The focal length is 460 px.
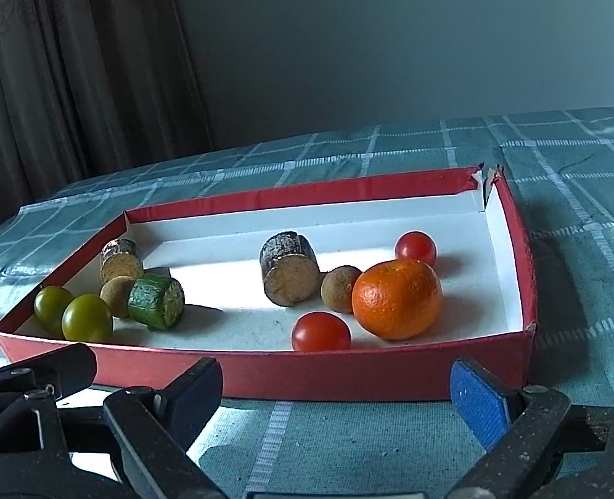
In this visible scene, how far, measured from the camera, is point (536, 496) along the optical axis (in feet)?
0.168

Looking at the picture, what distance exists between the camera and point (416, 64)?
105.1 cm

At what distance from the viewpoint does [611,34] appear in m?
0.774

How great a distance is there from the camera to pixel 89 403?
228 millimetres

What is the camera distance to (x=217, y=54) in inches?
50.60

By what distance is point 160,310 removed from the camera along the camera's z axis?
10.44 inches

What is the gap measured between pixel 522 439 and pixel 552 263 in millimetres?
214

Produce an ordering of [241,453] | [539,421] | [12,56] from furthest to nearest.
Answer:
[12,56], [241,453], [539,421]

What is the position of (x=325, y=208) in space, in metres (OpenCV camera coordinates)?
(0.014, -0.032, 0.356)

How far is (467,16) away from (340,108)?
42.2cm

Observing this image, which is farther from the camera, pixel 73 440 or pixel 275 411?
pixel 275 411

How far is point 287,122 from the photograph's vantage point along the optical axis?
129.5cm

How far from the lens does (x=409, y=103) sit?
1.110 m

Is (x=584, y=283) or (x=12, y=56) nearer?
(x=584, y=283)

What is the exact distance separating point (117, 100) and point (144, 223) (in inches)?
37.55

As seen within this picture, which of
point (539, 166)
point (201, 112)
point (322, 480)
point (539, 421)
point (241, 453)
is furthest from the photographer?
point (201, 112)

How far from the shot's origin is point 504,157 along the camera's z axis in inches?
16.79

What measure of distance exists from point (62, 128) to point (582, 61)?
4.004ft

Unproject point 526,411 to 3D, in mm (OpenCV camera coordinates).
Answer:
(43, 32, 79)

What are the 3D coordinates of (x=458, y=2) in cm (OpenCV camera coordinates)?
(34.4, -58.0, 92.4)

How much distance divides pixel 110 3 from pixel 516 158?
3.846 ft

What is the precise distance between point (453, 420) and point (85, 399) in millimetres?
195

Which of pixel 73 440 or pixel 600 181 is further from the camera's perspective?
pixel 600 181
